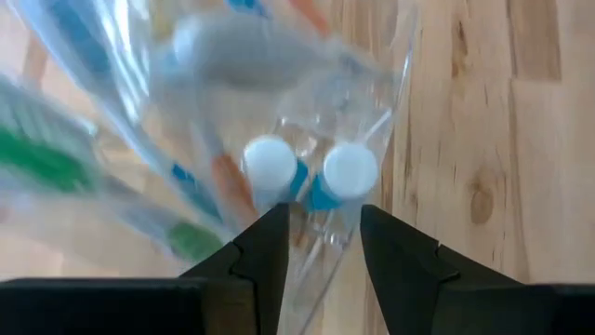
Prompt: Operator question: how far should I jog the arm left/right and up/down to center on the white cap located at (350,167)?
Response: It needs 0.4 in right and 0.6 in up.

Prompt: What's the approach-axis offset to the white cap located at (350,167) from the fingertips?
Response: Still 0.7 in.

